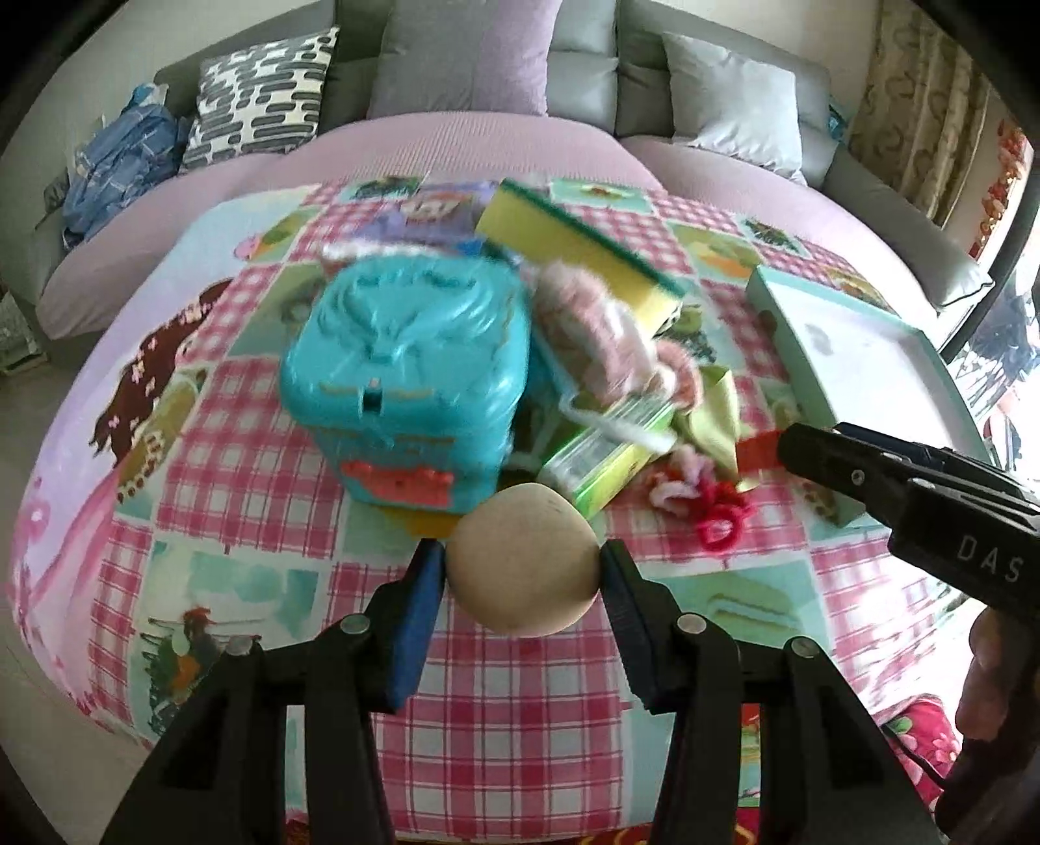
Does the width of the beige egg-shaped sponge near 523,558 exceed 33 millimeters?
Yep.
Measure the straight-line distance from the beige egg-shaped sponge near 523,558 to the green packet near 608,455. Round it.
Approx. 5 centimeters.
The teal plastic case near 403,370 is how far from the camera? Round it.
Approx. 11 centimeters.
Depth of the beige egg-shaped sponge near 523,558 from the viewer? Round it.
Approx. 11 centimeters.
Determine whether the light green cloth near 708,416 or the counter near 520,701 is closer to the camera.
The counter.
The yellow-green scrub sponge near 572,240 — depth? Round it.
Approx. 15 centimeters.
